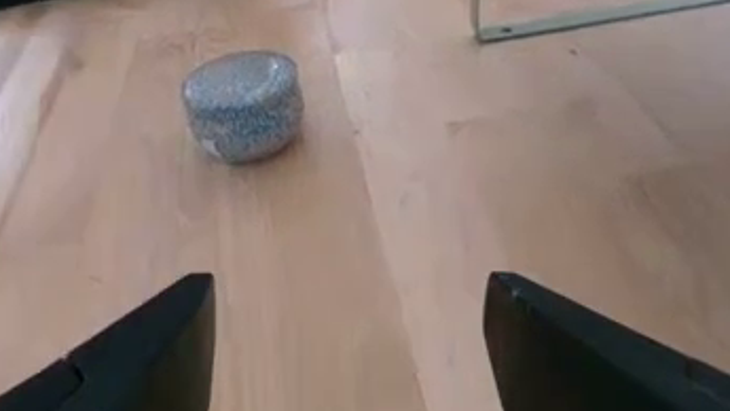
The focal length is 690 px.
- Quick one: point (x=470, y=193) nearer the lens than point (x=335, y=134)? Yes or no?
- Yes
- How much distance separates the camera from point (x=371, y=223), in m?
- 0.307 m
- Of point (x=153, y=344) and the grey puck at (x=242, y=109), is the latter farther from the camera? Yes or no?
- Yes
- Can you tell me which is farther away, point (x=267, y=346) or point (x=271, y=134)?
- Point (x=271, y=134)
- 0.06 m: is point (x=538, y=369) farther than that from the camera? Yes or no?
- Yes
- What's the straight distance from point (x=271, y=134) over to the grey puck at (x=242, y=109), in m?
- 0.021 m
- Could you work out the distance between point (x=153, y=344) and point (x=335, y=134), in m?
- 0.291 m
